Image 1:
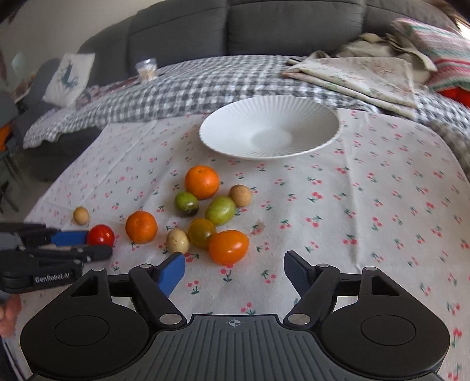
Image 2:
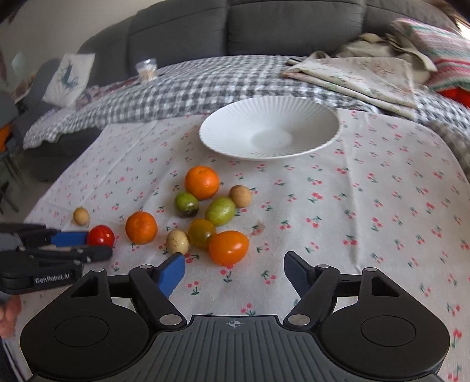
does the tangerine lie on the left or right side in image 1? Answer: Left
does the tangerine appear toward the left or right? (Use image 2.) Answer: Left
